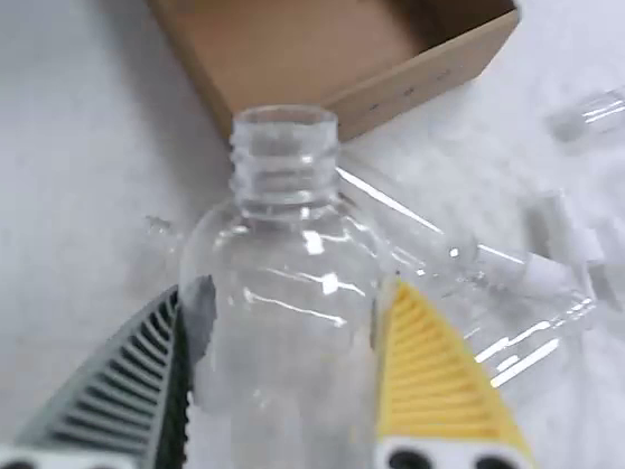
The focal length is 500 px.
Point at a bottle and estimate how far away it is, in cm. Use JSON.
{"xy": [287, 252], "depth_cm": 12.7}
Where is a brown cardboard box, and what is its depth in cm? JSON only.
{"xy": [272, 22], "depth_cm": 31.2}
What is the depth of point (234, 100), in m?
0.291
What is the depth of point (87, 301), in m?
0.253
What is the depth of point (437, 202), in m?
0.273
